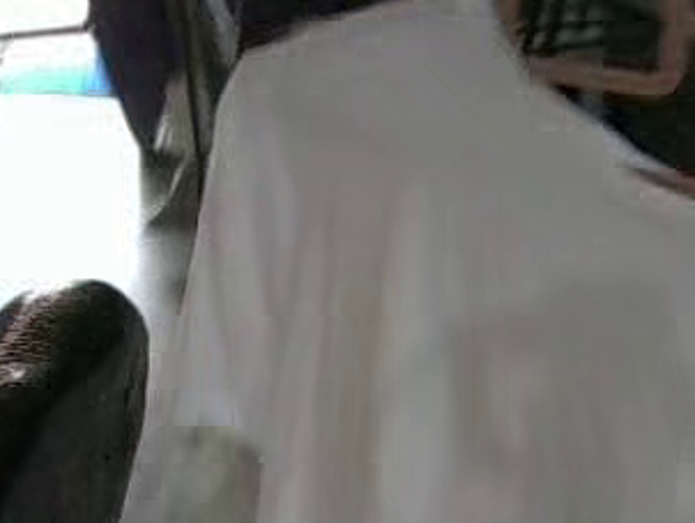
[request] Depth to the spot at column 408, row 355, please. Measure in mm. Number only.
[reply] 515
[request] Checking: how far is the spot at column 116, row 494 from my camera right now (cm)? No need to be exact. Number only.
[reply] 9
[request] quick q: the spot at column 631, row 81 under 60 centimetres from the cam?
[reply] yes
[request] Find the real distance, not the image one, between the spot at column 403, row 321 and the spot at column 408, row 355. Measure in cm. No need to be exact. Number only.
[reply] 2
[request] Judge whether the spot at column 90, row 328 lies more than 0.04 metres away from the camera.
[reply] yes
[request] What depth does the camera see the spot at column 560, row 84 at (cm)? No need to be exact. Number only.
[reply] 45
